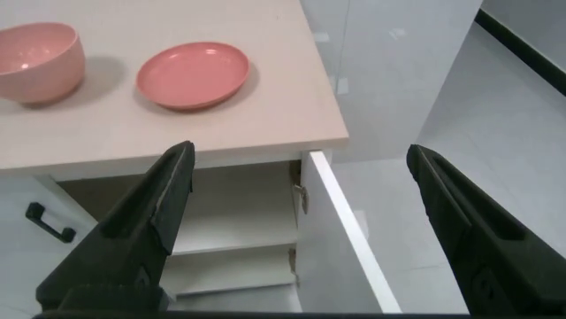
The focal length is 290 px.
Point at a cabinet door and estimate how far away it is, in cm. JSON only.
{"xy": [340, 231], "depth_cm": 34.5}
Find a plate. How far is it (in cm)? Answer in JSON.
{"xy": [192, 73], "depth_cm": 47.5}
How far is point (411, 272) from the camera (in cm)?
103.6
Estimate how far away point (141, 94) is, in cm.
43.8
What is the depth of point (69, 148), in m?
0.367
